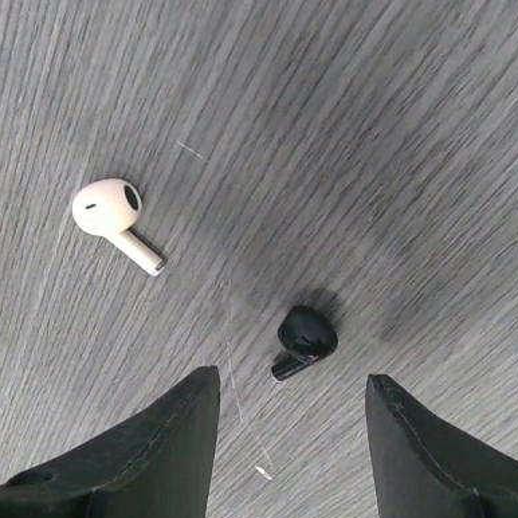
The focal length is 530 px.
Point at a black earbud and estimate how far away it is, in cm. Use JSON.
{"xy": [305, 334], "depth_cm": 15.2}
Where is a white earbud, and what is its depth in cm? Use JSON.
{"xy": [105, 207], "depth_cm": 14.2}
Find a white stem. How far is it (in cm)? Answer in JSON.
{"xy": [126, 240], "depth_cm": 15.4}
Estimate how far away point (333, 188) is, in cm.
13.7
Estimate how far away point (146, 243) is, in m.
0.159
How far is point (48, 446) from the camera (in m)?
0.231
